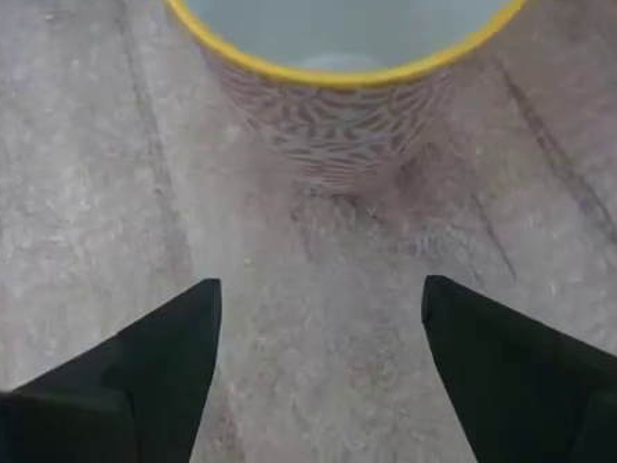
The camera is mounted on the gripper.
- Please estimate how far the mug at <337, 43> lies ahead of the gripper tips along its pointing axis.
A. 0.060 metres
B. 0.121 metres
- B
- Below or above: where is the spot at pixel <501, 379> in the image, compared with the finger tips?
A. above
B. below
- B
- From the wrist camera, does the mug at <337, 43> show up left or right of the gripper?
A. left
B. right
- B
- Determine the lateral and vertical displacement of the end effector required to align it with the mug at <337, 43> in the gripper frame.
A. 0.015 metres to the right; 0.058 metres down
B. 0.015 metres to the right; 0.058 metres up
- B
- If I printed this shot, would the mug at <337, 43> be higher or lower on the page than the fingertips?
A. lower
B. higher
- B
